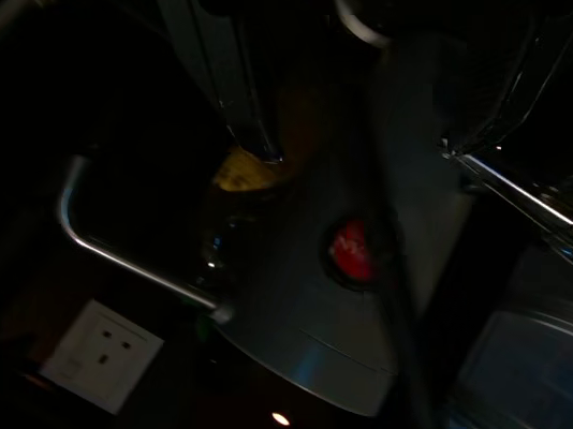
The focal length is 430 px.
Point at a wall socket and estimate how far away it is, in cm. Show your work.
Position in the image: (104, 354)
Endpoints: (77, 394), (126, 319)
Size in pixels = sqrt((126 - 77)^2 + (394 - 319)^2) = 90 px
Actual size: about 8.1 cm
Distance from the camera = focal length * actual size / size in pixels = 430 * 8.1 / 90 = 38.7 cm
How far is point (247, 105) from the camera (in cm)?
8.4
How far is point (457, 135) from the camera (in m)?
0.105
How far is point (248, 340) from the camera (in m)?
0.230
